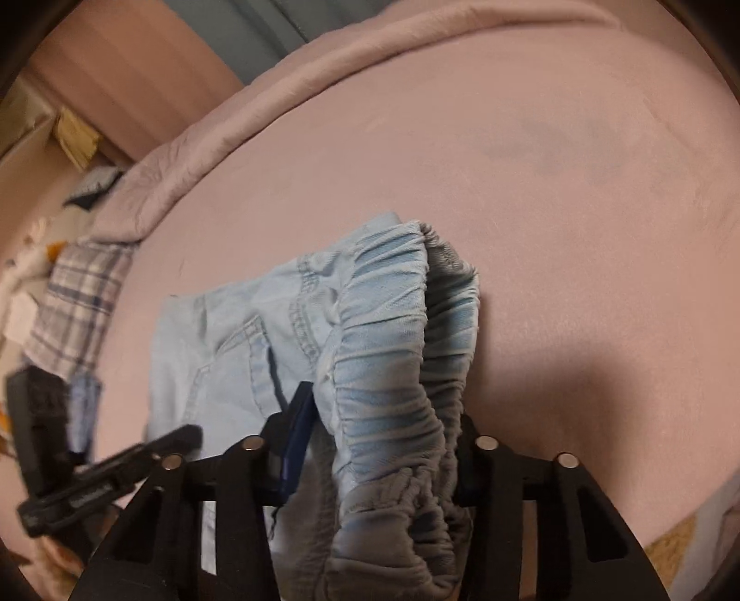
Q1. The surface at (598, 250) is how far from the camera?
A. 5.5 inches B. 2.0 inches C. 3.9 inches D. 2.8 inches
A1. C. 3.9 inches

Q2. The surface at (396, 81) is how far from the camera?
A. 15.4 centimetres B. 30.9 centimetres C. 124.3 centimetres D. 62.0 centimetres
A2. B. 30.9 centimetres

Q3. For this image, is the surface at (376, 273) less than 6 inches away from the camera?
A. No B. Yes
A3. B. Yes

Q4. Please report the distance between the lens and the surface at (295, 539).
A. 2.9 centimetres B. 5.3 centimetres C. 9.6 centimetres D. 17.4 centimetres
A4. C. 9.6 centimetres

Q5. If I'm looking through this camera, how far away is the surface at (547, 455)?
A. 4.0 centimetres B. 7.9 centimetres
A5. B. 7.9 centimetres

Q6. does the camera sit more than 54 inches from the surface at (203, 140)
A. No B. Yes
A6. A. No

